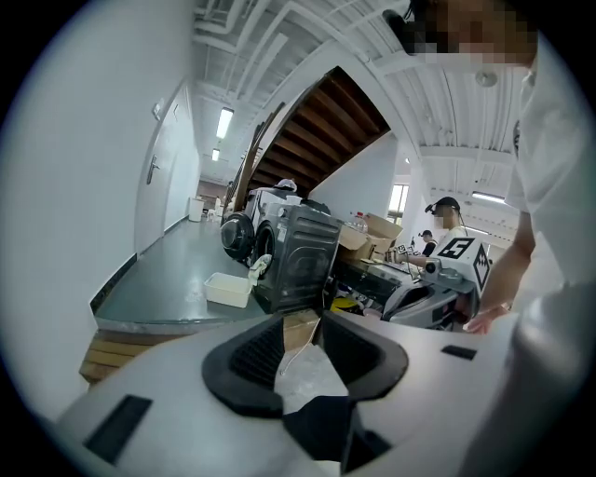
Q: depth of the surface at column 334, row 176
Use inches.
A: 98.2 in
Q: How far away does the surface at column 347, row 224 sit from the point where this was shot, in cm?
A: 144.9 cm
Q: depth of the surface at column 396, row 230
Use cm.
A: 157.4 cm
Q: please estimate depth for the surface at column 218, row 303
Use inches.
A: 38.5 in
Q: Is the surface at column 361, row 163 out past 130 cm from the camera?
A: yes
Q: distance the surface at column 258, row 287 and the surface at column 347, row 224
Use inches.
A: 42.6 in
